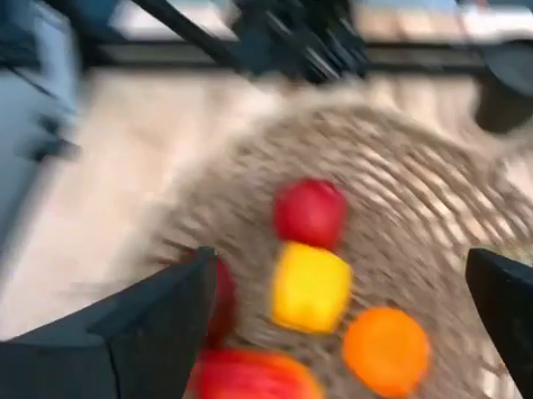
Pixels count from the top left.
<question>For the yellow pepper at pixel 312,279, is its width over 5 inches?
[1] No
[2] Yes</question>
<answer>1</answer>
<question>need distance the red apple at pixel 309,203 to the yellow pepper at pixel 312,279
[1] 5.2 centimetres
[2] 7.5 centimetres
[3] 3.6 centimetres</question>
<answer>2</answer>
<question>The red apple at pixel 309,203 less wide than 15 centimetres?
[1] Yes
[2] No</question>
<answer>1</answer>
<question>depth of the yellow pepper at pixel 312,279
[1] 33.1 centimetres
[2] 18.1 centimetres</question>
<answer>1</answer>
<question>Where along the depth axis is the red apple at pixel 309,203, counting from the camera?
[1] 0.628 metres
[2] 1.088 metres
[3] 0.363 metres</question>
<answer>3</answer>
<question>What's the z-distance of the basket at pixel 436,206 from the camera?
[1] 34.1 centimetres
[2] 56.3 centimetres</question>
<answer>1</answer>
